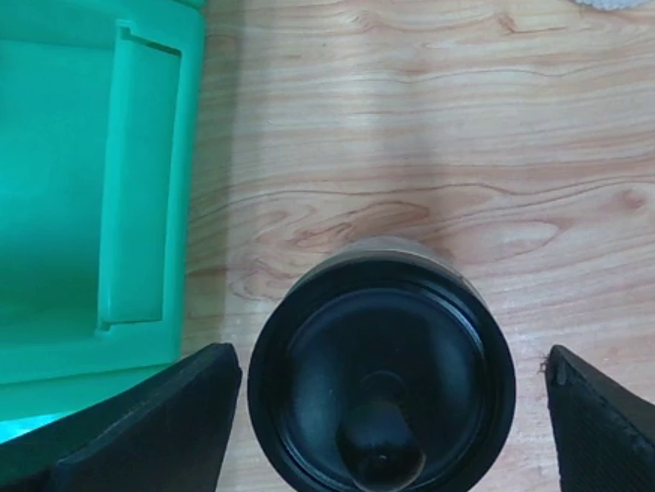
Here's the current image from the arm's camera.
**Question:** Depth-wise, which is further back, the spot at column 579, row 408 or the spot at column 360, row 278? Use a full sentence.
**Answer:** Between the spot at column 579, row 408 and the spot at column 360, row 278, the more distant from the lens is the spot at column 360, row 278.

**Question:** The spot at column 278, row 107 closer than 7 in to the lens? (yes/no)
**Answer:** no

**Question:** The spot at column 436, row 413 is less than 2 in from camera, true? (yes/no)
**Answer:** no

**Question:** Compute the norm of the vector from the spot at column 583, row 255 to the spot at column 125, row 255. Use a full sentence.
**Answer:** The vector from the spot at column 583, row 255 to the spot at column 125, row 255 has a length of 6.6 in.

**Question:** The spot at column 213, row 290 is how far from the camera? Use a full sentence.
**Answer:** From the viewpoint of this photo, the spot at column 213, row 290 is 10.2 in away.

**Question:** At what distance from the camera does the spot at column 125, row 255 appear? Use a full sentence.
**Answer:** In this image, the depth of the spot at column 125, row 255 is roughly 8.5 in.

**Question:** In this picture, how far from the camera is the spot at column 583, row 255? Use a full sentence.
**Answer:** The z-distance from the camera to the spot at column 583, row 255 is 9.6 in.

